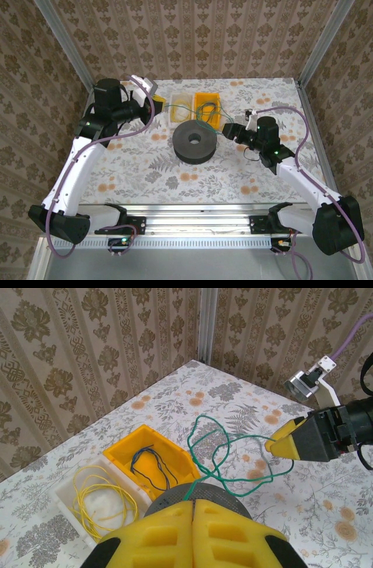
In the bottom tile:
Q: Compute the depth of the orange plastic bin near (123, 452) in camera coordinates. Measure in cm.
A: 51.7 cm, roughly.
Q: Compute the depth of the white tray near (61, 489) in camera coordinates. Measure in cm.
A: 42.3 cm, roughly.
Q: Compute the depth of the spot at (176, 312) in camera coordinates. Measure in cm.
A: 71.8 cm, roughly.
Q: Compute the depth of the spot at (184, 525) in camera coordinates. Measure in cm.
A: 7.1 cm, roughly.
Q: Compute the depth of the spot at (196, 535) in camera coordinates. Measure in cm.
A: 6.6 cm, roughly.
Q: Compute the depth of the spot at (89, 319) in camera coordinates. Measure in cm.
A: 50.6 cm, roughly.
